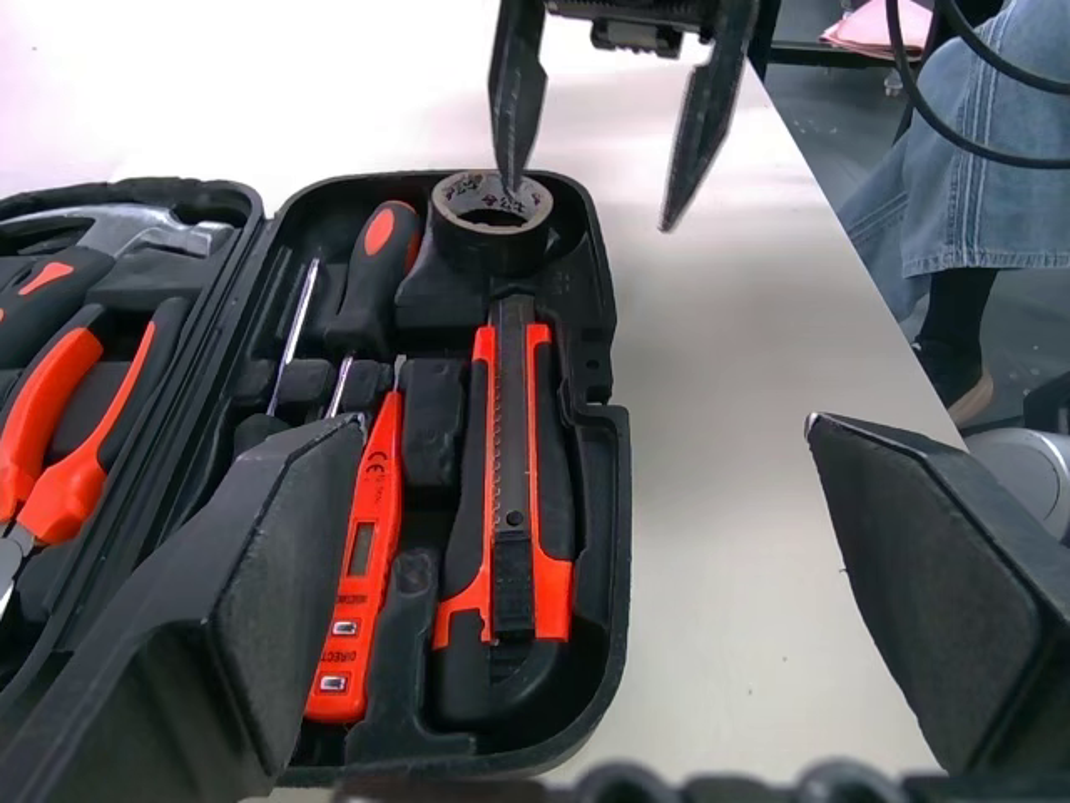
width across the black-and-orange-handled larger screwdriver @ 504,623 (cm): 3.5
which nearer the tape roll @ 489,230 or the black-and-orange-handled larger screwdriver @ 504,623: black-and-orange-handled larger screwdriver
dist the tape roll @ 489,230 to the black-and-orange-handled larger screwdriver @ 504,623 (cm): 15.2
